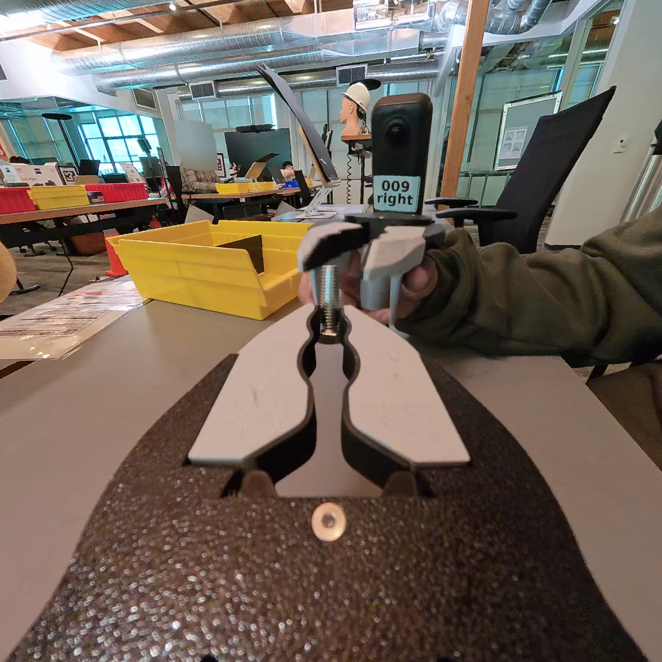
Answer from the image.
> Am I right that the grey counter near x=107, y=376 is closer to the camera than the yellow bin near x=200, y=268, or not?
Yep.
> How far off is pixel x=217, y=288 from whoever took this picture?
39.4 centimetres.
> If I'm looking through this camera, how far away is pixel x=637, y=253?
Close to 26.5 centimetres.
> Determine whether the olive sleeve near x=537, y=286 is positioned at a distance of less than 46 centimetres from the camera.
Yep.
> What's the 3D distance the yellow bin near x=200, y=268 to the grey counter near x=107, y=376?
Approximately 17.2 centimetres.
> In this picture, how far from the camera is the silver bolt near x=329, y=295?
Roughly 12.9 centimetres.
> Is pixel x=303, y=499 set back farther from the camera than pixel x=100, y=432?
Nope.
